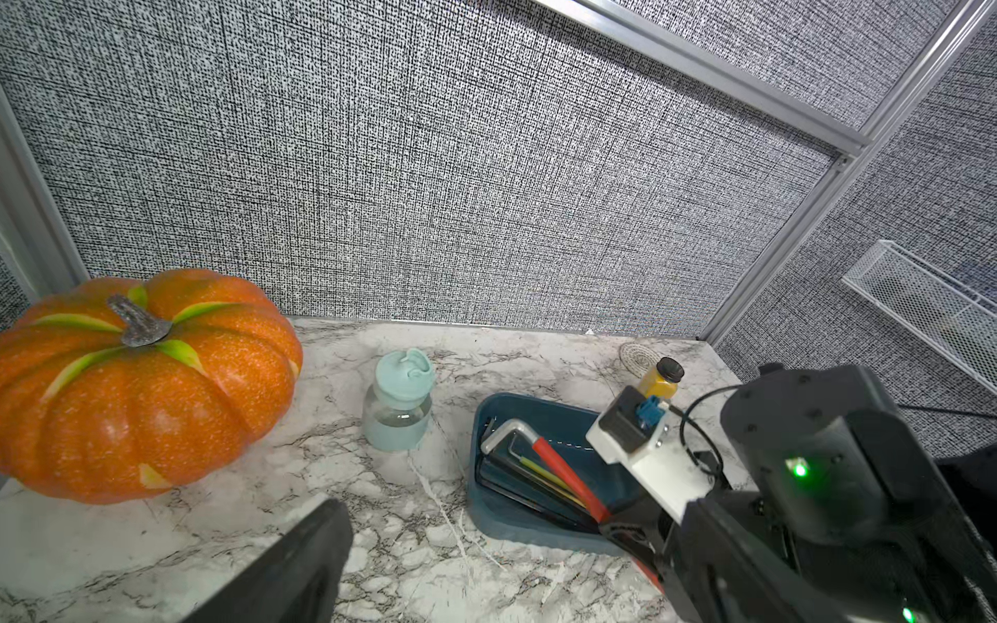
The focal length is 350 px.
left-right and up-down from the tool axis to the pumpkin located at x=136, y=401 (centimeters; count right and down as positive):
(-28.7, 8.8)
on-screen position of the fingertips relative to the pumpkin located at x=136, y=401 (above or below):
below
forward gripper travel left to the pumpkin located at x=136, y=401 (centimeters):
15.0
